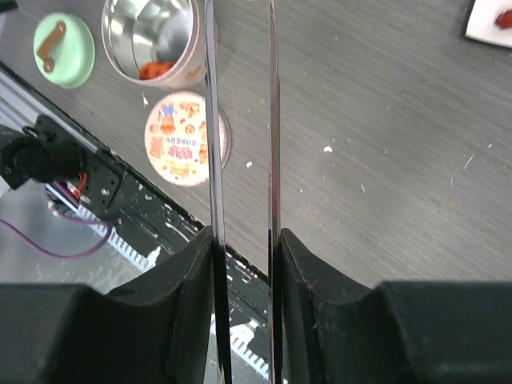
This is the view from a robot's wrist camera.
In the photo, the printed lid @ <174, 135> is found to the left of the gripper.
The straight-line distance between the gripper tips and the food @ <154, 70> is 353 millimeters.
